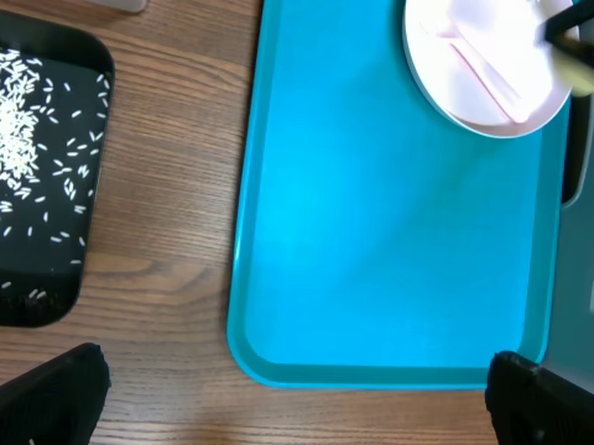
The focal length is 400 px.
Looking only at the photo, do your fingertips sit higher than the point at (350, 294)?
No.
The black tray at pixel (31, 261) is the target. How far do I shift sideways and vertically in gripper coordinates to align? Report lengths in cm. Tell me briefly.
Shift 18.3 cm left and 7.1 cm down.
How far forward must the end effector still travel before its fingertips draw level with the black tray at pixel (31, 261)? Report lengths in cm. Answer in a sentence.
The black tray at pixel (31, 261) lies ahead of the gripper tips, along the gripper axis, by 16.3 cm.
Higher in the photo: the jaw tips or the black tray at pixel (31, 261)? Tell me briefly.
In the photo, the black tray at pixel (31, 261) appears higher than the jaw tips.
